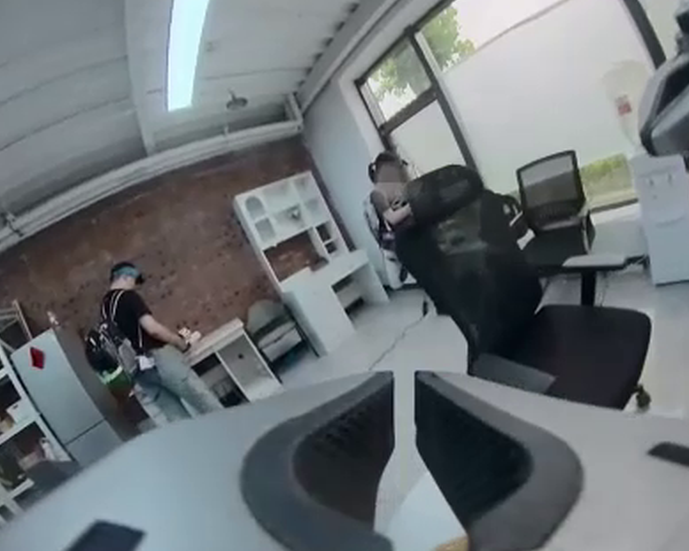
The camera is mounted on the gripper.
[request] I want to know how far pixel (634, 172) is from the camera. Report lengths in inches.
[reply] Around 32.6 inches
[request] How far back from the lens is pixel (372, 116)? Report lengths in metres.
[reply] Around 2.727 metres
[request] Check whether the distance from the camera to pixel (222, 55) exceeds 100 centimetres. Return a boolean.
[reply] True
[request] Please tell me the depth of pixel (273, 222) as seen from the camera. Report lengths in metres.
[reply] Around 3.037 metres
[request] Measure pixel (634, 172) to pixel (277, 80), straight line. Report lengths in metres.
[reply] Around 3.339 metres
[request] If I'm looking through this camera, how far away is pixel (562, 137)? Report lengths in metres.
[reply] Around 1.460 metres
